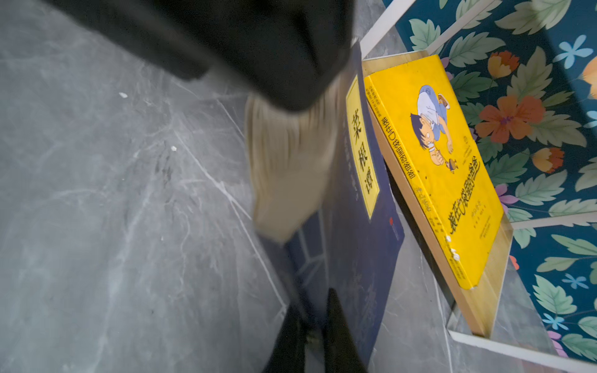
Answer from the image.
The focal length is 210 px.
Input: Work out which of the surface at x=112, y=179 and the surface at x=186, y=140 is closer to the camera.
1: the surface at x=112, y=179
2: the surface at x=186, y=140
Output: 1
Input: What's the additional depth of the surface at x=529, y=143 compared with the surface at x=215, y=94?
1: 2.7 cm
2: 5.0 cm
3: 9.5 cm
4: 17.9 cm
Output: 4
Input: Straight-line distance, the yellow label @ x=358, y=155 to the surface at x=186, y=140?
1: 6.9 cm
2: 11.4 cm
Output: 2
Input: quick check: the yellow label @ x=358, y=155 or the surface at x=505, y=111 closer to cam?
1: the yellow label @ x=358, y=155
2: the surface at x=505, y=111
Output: 1
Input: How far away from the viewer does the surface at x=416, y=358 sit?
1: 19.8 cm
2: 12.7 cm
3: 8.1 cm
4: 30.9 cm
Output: 1
